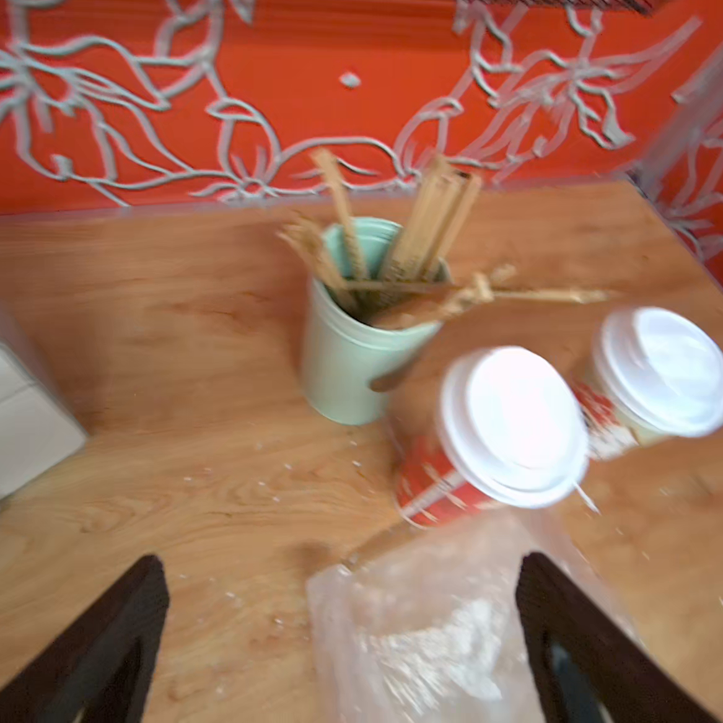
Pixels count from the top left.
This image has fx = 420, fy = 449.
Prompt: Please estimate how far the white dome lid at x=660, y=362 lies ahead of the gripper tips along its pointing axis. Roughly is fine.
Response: 17 cm

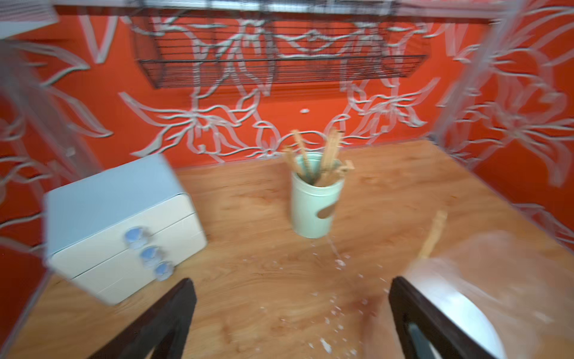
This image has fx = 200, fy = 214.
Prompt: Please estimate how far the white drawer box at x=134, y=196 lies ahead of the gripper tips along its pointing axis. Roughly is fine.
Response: 20 cm

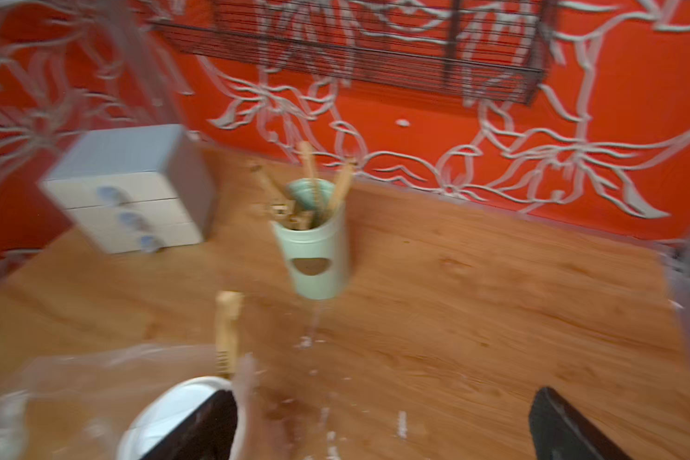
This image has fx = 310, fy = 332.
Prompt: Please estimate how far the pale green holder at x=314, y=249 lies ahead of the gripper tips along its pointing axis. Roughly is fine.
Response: 31 cm

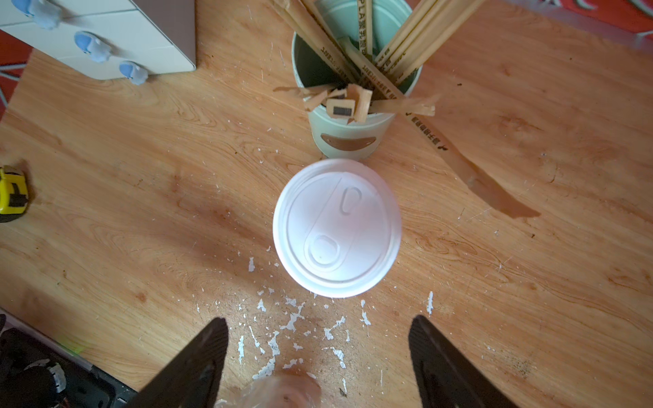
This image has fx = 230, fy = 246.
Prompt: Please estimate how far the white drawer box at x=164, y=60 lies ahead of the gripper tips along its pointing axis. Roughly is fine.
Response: 31 cm

